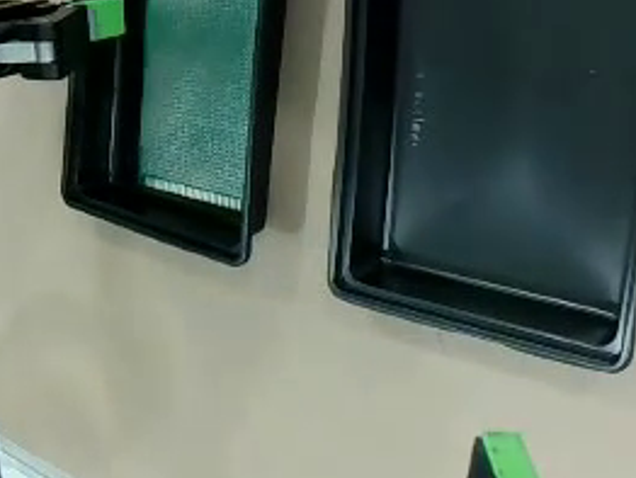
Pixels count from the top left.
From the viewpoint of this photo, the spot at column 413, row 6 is 0.37 m away.
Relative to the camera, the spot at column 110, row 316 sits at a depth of 0.52 m.
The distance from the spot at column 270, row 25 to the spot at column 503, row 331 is 0.17 m.
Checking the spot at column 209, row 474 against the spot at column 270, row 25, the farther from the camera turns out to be the spot at column 209, row 474.
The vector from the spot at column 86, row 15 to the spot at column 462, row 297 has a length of 0.21 m.
